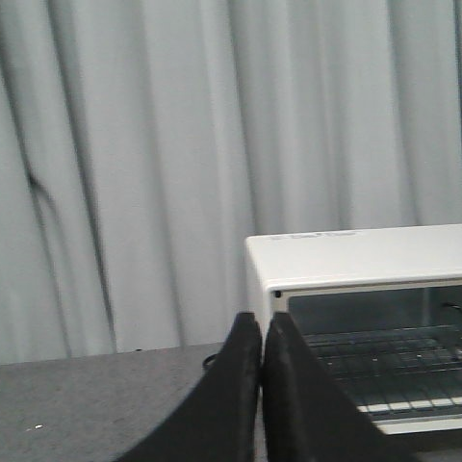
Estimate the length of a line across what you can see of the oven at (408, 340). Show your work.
Actual size ≈ 27.6 cm
Opposite edges: (408, 227), (408, 443)
Size in the image = 443 - 227 = 216 px
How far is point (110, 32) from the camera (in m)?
0.702
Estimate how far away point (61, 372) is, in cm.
72.5
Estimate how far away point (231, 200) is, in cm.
75.2
